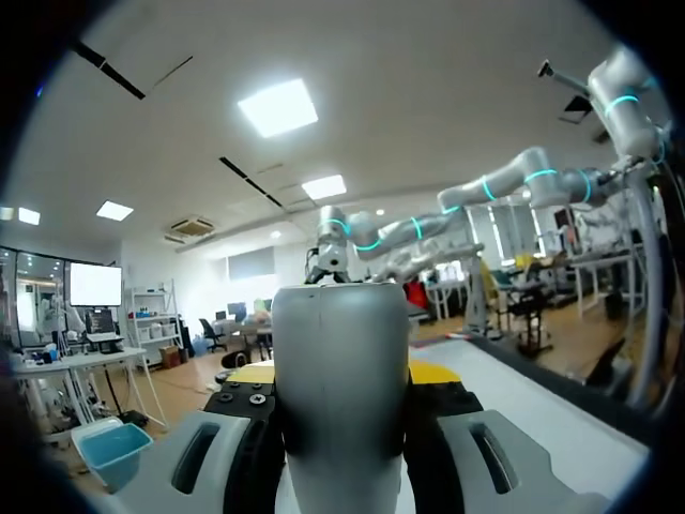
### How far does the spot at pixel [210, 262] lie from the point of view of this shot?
around 5.20 m

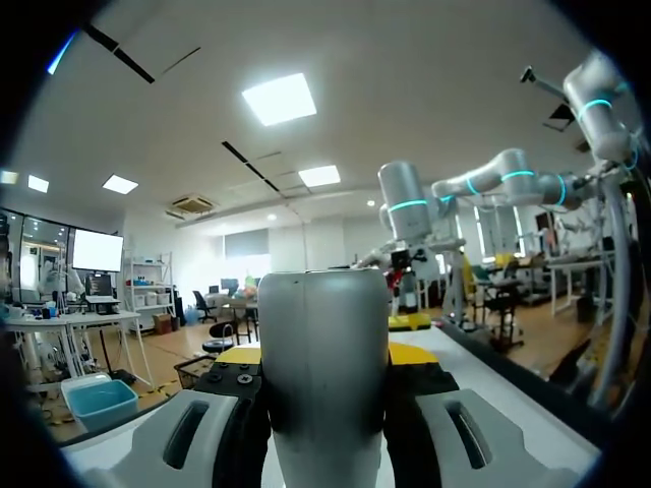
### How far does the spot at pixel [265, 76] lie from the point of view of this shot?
around 1.34 m

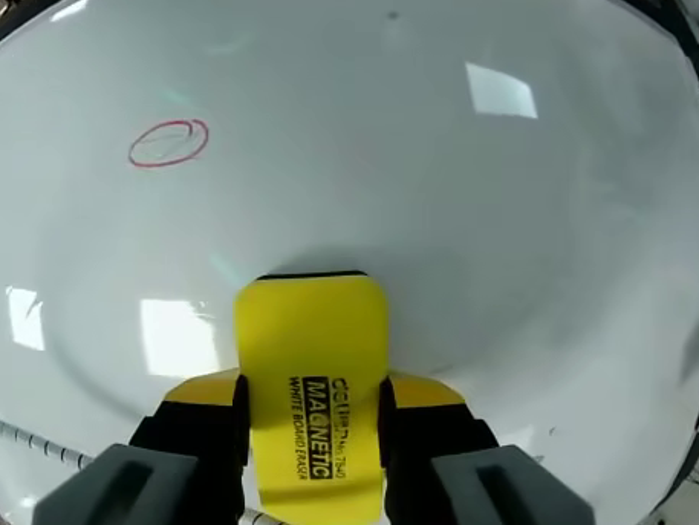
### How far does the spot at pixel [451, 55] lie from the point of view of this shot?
around 0.13 m

